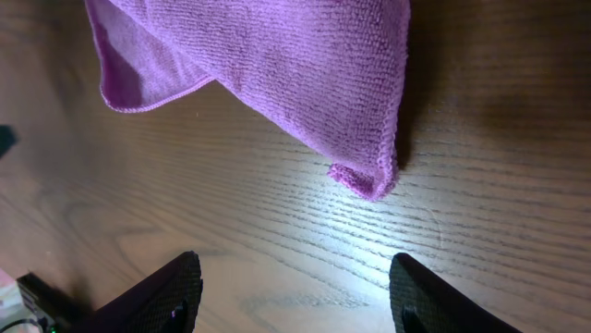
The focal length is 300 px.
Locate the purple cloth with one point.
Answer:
(364, 176)

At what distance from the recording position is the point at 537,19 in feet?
0.346

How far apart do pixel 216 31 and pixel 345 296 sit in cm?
16.6

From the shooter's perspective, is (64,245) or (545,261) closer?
(545,261)

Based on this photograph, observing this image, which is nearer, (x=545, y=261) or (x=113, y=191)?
(x=545, y=261)

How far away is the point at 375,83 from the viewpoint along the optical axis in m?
0.109

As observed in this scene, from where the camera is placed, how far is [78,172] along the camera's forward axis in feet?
1.084

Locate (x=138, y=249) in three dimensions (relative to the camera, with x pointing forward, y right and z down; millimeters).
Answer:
(304, -158, 86)

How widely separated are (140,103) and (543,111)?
0.779 ft

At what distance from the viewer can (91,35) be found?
9.76 inches

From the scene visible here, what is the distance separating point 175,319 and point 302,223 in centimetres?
11.0

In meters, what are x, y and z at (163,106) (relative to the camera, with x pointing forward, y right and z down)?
(0.224, -0.096, -0.044)

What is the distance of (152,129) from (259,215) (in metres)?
0.115

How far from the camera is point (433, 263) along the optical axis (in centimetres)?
14.8

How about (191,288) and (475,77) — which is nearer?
(191,288)

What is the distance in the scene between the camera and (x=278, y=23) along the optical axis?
0.424ft

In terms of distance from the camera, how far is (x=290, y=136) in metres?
0.172

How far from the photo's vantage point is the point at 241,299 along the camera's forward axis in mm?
237
